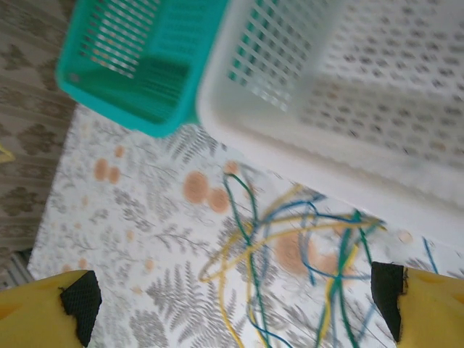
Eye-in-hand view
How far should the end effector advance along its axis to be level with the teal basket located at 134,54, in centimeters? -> About 39.4 cm.
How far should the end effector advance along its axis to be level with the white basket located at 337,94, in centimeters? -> About 20.5 cm.
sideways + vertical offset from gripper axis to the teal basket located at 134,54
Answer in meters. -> 0.149 m left, then 0.055 m up.
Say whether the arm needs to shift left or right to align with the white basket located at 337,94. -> Right.
